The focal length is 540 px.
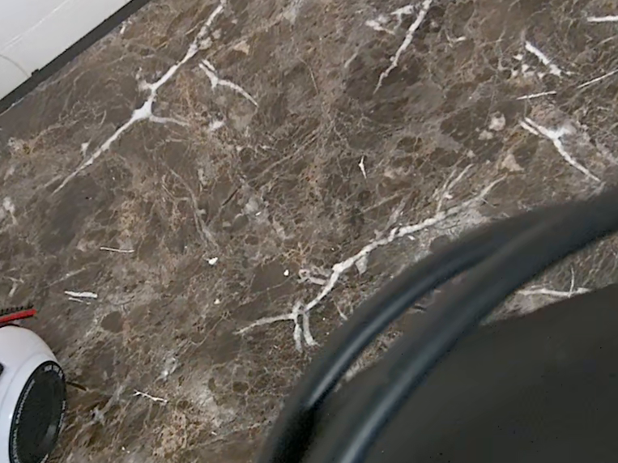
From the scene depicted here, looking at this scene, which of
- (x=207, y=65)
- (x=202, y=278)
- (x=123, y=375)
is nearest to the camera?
(x=123, y=375)

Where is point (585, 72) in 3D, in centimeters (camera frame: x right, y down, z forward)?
(21.5, -11.5, 46.7)

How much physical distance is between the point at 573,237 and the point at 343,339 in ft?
0.124

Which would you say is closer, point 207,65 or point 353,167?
point 353,167

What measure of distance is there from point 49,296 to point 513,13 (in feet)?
1.440

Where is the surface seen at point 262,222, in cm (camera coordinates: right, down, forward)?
(-3.8, -0.5, 41.9)

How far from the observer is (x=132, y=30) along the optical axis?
1.661 ft

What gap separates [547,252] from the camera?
0.274ft

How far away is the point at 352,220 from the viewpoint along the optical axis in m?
0.417

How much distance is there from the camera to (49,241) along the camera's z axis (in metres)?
0.416

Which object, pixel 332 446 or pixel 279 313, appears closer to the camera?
pixel 332 446

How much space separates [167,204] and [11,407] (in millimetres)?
190

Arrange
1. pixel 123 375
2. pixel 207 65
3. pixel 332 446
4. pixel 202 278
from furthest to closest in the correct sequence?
pixel 207 65 > pixel 202 278 > pixel 123 375 > pixel 332 446

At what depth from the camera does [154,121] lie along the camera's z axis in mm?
463

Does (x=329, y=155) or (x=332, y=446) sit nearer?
(x=332, y=446)

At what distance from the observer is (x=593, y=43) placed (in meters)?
0.479

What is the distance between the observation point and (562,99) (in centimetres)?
45.7

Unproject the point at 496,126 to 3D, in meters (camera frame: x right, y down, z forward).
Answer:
(0.143, -0.074, 0.448)

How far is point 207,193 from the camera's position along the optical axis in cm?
43.1

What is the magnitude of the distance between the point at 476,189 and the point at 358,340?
13.96 inches

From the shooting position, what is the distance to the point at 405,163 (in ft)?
1.435

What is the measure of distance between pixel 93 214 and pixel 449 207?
27.7 cm

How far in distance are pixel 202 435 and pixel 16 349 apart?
130 mm
